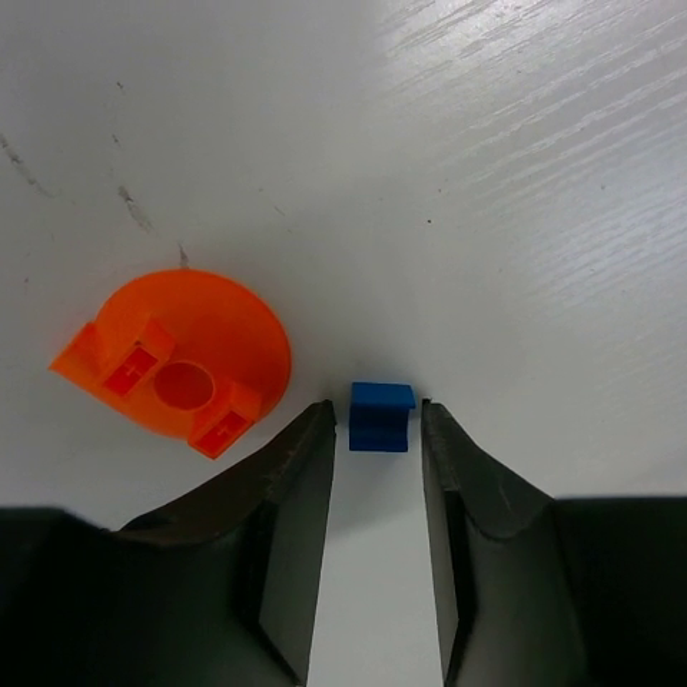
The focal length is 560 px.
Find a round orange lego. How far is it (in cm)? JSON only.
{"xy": [183, 351], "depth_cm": 12.7}
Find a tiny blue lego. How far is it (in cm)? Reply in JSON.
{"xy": [381, 407], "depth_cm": 13.8}
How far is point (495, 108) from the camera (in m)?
0.12
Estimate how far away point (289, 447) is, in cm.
10.7
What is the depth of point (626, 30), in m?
0.11
